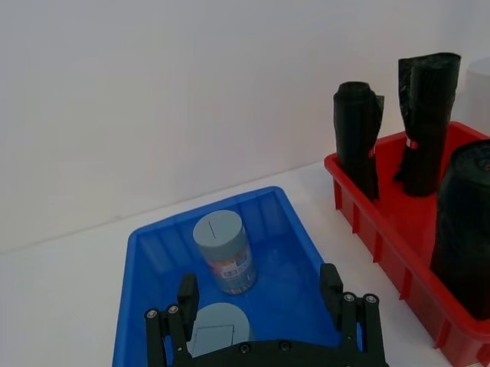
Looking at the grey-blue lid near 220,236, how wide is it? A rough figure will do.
2 in
